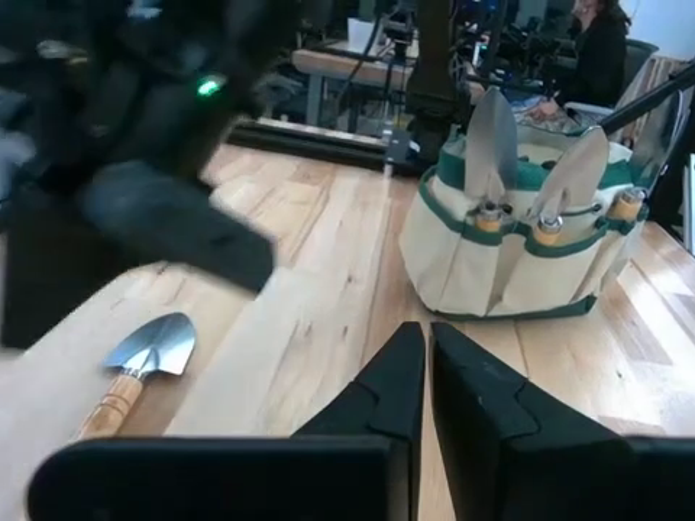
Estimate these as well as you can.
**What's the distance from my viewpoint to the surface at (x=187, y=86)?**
6.8 inches.

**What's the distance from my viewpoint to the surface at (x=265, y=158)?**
29.1 inches.

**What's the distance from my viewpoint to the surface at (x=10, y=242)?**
6.6 inches.

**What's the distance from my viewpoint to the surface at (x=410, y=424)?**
2.4 inches.

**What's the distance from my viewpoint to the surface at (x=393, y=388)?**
2.8 inches.

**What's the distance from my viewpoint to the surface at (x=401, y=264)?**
19.2 inches.

